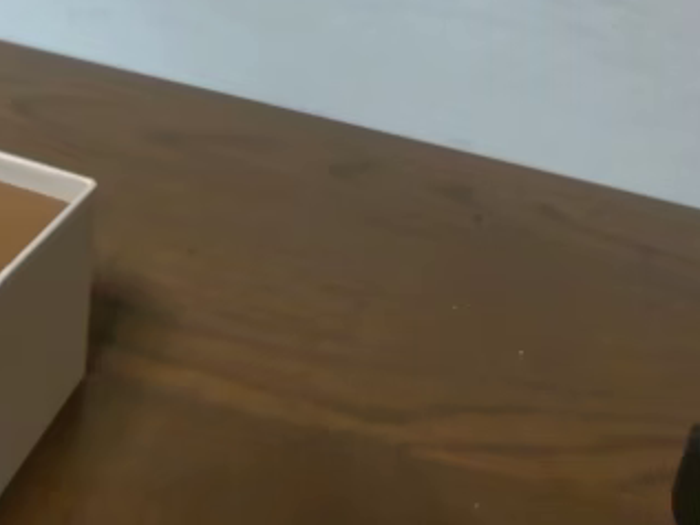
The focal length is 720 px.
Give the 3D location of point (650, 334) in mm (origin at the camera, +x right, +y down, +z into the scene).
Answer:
(186, 44, 455)

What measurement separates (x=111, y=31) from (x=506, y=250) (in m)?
0.360

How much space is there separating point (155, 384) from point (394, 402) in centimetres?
11.2

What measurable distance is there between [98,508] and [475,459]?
16.4 cm

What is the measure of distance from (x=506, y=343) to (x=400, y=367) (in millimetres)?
74

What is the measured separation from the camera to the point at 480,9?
547 mm

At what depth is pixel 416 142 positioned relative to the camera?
0.609 m

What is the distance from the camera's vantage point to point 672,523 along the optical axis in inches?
12.97

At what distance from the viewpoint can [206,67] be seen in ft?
1.911

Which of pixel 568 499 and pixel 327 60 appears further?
pixel 327 60

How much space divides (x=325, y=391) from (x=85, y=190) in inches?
5.94

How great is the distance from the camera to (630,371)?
417 millimetres

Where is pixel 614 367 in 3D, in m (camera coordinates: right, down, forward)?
(0.150, 0.059, 0.417)

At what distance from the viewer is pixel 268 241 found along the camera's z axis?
43.6cm

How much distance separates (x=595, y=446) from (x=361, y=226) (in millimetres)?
198

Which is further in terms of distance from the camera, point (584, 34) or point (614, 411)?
point (584, 34)

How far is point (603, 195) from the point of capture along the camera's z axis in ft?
2.007

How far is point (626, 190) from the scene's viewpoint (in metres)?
0.632

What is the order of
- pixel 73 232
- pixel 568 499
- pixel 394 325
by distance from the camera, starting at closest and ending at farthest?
pixel 73 232, pixel 568 499, pixel 394 325

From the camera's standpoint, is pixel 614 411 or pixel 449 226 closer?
pixel 614 411

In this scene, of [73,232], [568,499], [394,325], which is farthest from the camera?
[394,325]

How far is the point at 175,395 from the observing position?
0.322 meters

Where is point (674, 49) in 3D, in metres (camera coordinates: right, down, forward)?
(0.255, -0.168, 0.560)
